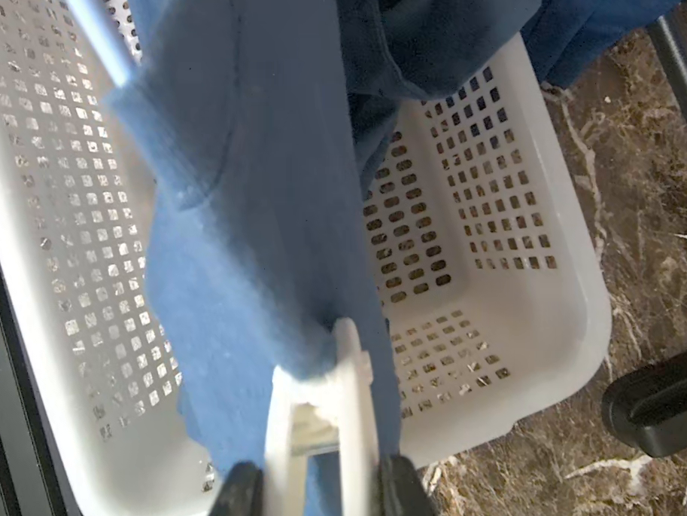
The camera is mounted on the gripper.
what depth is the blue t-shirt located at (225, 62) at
3.1 in
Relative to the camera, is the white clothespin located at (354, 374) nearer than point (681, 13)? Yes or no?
yes
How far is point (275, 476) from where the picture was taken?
3.6 in
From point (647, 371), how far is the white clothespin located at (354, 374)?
12.7 in
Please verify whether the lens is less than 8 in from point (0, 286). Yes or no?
no
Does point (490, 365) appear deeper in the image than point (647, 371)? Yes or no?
no
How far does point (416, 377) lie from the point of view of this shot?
10.9 in
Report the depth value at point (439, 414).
9.7 in
